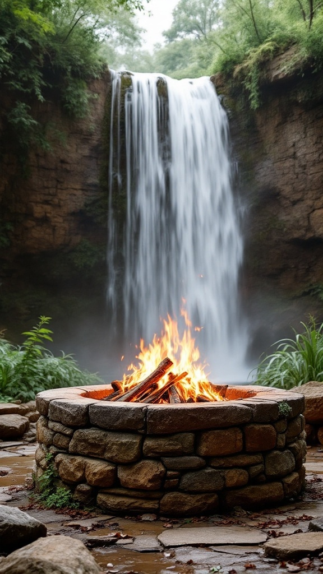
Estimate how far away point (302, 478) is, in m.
3.844
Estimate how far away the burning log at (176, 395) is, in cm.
406.2
